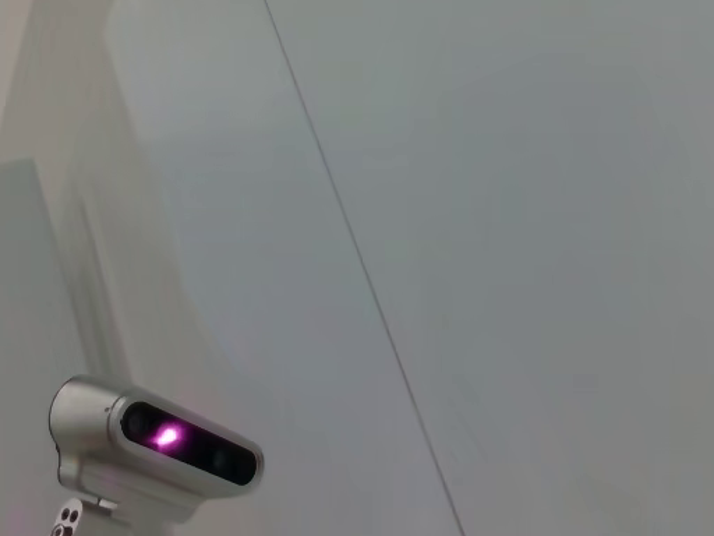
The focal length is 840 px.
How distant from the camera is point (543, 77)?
53.0cm

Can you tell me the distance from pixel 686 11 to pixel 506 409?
294 millimetres

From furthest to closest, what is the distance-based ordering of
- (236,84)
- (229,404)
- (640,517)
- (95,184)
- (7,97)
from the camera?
(7,97) > (95,184) > (229,404) > (236,84) > (640,517)

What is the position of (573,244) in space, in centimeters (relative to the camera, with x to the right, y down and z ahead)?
(13.7, -1.5, 53.1)

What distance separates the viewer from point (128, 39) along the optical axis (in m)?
1.085

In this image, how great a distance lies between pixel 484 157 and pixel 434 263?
0.102m

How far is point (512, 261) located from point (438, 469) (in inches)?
8.02

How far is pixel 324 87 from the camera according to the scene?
732 mm

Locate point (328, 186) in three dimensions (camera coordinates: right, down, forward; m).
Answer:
(-0.026, -0.073, 0.755)

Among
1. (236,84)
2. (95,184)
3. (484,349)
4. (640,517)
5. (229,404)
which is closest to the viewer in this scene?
(640,517)

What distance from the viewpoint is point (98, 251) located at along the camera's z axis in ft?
4.481

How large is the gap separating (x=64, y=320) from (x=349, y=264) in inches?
33.74

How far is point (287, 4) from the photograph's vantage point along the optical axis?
0.755 metres

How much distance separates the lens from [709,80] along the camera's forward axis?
44.1 cm

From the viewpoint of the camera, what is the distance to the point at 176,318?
1118 millimetres

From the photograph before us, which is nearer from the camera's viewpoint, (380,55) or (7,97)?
(380,55)

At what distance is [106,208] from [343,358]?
0.663 meters

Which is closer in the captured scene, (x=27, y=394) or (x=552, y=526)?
(x=552, y=526)

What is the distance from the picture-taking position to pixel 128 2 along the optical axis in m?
1.064

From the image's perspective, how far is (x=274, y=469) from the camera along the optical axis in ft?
3.078

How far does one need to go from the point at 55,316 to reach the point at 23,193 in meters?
0.224

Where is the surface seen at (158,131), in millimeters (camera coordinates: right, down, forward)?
(-247, -169, 1059)

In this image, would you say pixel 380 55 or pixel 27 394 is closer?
pixel 380 55
